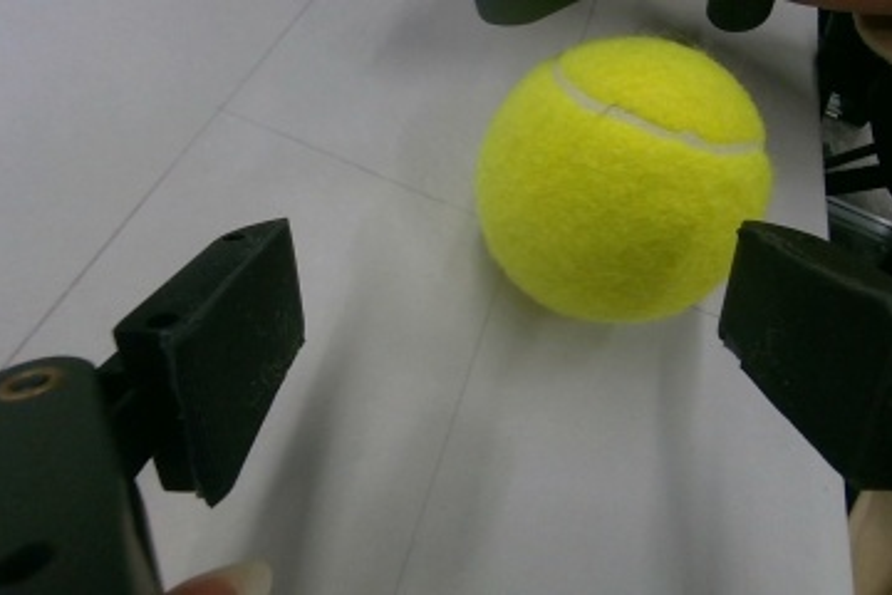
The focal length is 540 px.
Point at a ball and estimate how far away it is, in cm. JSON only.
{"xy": [623, 174], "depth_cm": 10.2}
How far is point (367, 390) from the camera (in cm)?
12.8
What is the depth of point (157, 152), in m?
0.143
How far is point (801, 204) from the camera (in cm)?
19.9
